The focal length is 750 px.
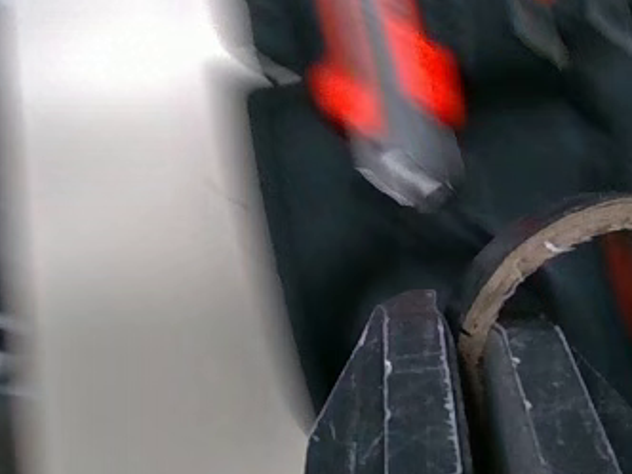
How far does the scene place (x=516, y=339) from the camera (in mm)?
81

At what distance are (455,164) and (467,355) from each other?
101 mm

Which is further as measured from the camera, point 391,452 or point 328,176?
point 328,176

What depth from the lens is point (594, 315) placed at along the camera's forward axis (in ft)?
0.54

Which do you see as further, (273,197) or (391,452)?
(273,197)

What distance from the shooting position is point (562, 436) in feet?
0.21

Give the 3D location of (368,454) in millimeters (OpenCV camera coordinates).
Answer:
(5, 19, 65)

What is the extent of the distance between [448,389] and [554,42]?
0.14 meters

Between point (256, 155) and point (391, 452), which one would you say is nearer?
point (391, 452)

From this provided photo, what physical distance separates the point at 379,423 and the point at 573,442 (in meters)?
0.02

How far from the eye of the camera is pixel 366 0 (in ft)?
0.64

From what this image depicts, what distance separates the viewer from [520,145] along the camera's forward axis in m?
0.18

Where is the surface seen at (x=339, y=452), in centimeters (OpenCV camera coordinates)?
(0.2, 1.9, 6.7)

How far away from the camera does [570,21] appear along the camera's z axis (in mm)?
192

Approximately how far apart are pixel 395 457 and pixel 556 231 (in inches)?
1.50

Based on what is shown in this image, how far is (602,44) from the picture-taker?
0.19 m

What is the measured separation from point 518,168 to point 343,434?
12.5 centimetres

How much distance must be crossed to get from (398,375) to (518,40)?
0.14 meters

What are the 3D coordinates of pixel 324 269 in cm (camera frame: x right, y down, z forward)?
(0.2, 0.7, 17.2)

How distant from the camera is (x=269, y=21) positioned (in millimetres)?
198

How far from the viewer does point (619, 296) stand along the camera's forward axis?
0.16 metres
